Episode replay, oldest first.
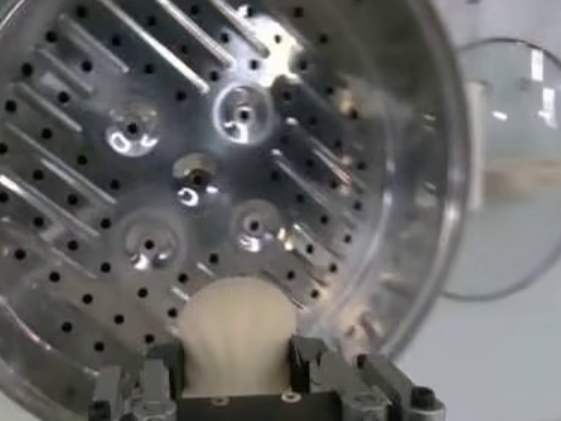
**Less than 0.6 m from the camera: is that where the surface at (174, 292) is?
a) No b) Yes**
b

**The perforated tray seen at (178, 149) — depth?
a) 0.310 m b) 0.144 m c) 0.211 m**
a

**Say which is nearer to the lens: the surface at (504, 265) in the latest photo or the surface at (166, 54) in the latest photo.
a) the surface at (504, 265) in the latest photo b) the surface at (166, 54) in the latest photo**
b

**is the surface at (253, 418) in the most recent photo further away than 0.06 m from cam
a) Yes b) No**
a

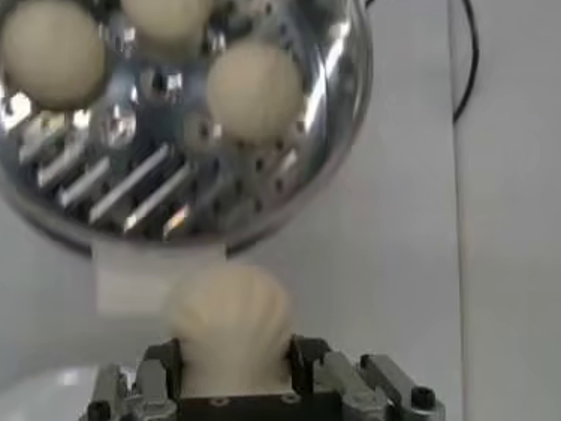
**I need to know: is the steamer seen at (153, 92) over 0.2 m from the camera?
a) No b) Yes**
b

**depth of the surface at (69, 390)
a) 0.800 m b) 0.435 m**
b

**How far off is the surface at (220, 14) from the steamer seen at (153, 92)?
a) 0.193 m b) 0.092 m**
b

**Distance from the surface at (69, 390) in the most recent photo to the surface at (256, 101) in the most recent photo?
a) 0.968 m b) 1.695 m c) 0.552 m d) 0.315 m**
d

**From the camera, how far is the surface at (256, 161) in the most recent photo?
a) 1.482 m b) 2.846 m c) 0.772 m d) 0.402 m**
d

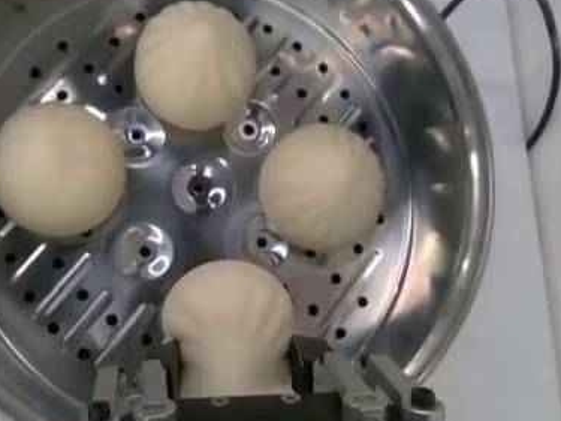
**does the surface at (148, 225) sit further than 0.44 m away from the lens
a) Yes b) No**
b

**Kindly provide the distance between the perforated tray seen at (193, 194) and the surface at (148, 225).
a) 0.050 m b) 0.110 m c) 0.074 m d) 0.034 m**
d

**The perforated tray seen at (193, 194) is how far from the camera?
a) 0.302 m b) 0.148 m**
a

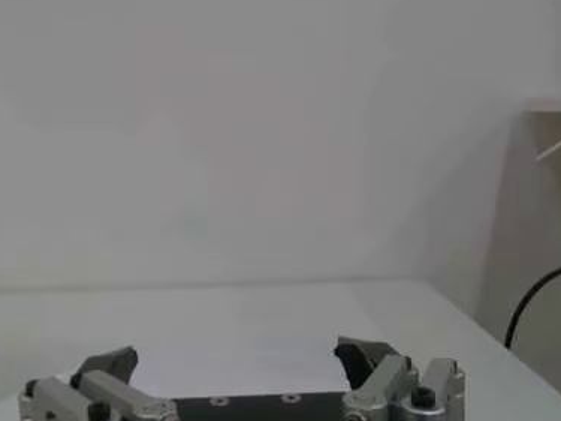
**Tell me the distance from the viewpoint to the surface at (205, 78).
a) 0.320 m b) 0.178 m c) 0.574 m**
c

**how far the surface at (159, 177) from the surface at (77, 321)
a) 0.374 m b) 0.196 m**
b

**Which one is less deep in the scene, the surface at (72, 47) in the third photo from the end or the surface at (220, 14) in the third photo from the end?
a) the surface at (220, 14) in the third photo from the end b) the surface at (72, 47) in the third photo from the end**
b

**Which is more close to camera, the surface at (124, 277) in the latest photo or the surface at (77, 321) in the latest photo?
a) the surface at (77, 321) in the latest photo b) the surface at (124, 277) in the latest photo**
a

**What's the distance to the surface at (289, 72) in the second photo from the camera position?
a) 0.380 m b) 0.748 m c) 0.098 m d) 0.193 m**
a

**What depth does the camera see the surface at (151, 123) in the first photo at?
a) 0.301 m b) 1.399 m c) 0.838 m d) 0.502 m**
a

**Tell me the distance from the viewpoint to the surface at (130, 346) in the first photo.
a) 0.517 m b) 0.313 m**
b

